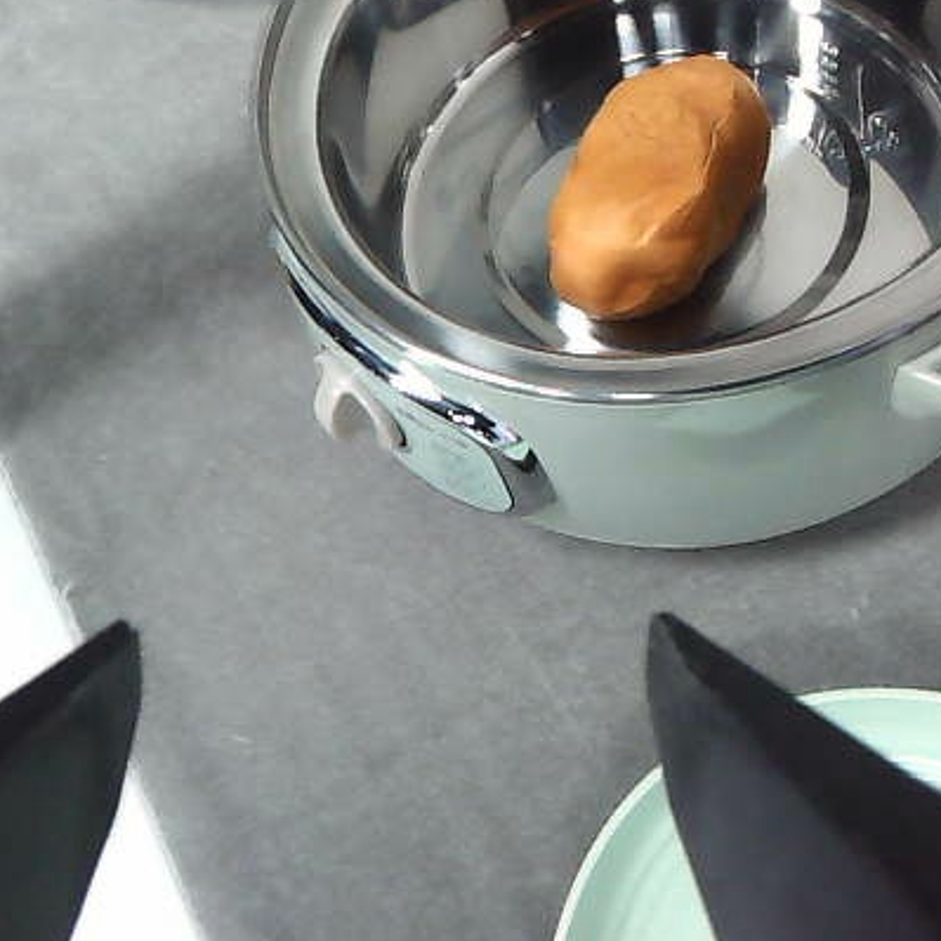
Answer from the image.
**Question:** One statement says the potato is right of the image centre; another says it is left. Which should be rejected, the first or the second?
[A] the second
[B] the first
**Answer:** A

**Question:** Between saying the potato is on the photo's right and saying it is on the photo's left, which is the mistake, the first or the second?
[A] the first
[B] the second
**Answer:** B

